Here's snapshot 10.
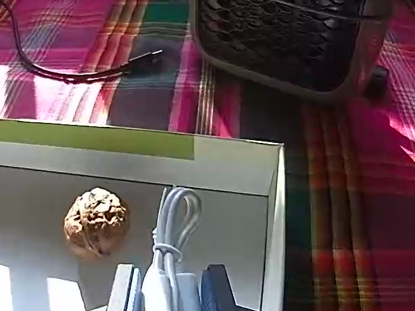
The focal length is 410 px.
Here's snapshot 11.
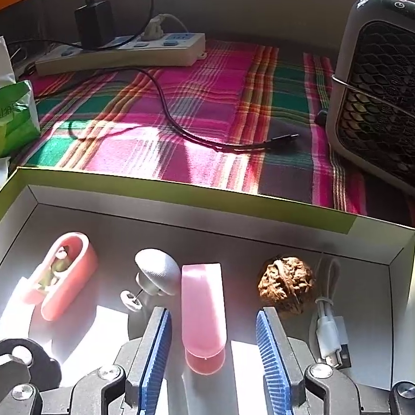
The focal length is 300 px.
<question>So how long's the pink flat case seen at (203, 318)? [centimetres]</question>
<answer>around 4.9cm</answer>
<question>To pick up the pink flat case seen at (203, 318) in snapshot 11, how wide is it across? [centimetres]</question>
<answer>About 1.7cm across.</answer>
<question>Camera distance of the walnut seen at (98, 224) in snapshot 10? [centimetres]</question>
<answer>The depth is 15.9cm.</answer>
